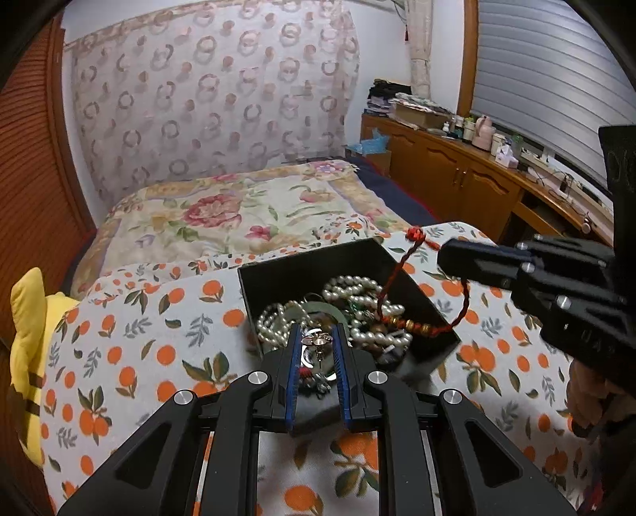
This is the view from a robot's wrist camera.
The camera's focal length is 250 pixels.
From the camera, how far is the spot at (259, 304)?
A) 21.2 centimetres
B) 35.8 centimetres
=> A
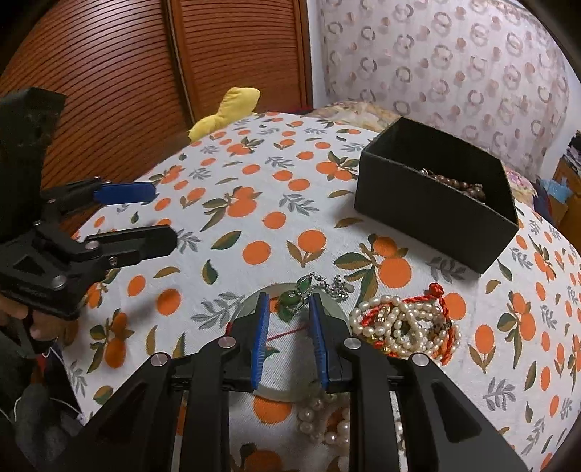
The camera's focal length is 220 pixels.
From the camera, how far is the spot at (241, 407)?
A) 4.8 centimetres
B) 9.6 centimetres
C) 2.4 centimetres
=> B
